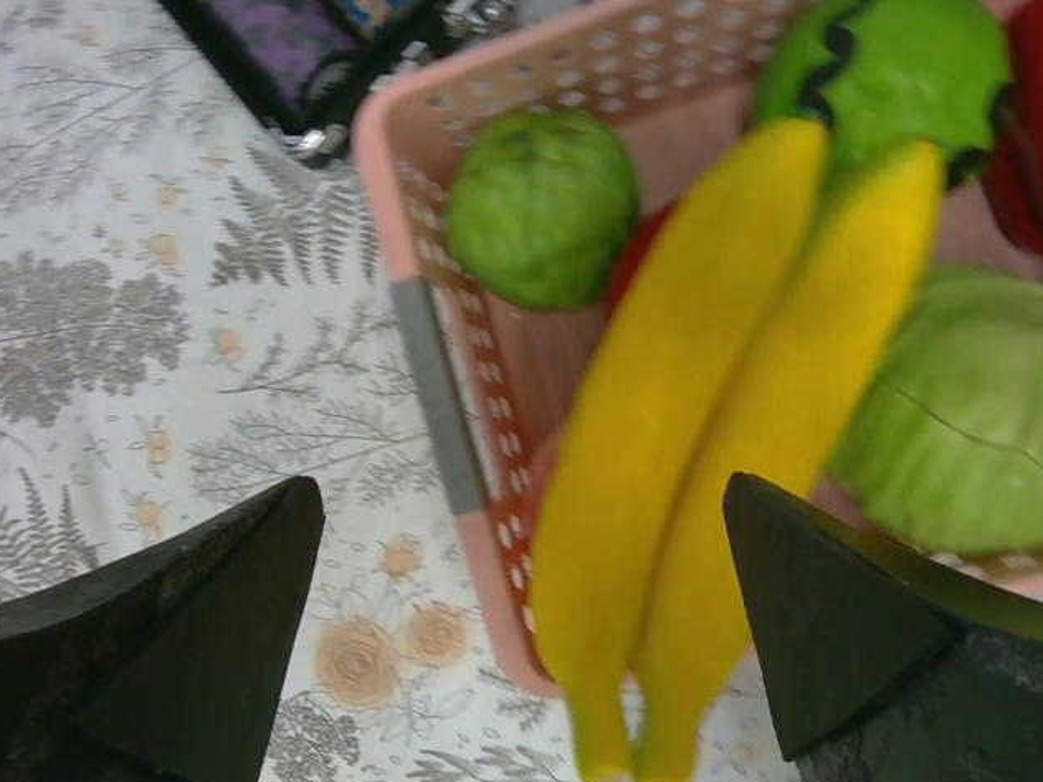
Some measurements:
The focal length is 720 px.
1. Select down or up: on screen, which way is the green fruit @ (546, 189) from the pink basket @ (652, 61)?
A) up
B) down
B)
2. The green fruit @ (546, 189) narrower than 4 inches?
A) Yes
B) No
A)
